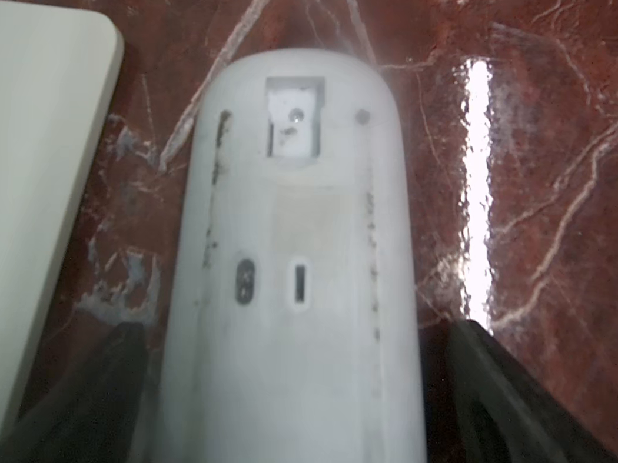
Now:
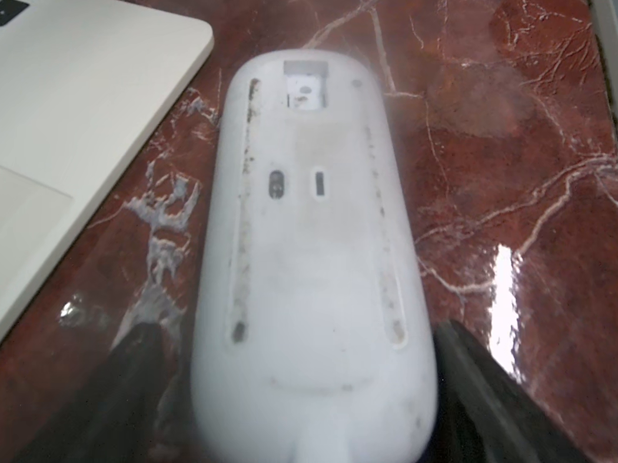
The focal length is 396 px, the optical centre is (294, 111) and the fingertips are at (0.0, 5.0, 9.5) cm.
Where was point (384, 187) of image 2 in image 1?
[384, 290]
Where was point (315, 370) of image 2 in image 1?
out of view
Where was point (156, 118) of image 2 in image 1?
[79, 185]
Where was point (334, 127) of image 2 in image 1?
[325, 193]
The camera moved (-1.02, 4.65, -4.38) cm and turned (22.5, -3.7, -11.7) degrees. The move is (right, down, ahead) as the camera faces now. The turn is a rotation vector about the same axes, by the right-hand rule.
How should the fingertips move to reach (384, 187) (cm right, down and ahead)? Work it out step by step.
In image 1: (384, 290)
Lens distortion: small
Without the rotation = (384, 290) rotated by (-22.5, 3.7, 11.7) degrees = (375, 565)
Disparity in y = 565 - 187 = 378 px
Pixels from centre = 565 - 111 = 454 px
Depth = (focal length * move down - pixels from centre * move ahead) / disparity = (396 * 4.65 - 454 * (-4.38)) / 378 = (1841.4 - (-1988.52)) / 378 = 3829.92 / 378 = 10.1 cm
Right of the camera = (x - centre x) * depth / focal length = (384 - 294) * 10.1 / 396 = 2.3 cm
Down from the camera = (y - centre y) * depth / focal length = (187 - 111) * 10.1 / 396 = 1.9 cm
Offset = (right, down, depth) - fingertips = (2.3, 1.9, 10.1) - (0.0, 5.0, 9.5) = (2.3, -3.1, 0.6) cm
Between the fingers? no
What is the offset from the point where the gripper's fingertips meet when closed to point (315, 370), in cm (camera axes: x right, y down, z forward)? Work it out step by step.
In image 1: out of view, so can't triangulate
Estimated depth ≈ 7.6 cm
Right of the camera ≈ 0.4 cm
Down from the camera ≈ 4.6 cm
Offset = (right, down, depth) - fingertips = (0.4, 4.6, 7.6) - (0.0, 5.0, 9.5) = (0.4, -0.4, -1.9) cm
Between the fingers? maybe
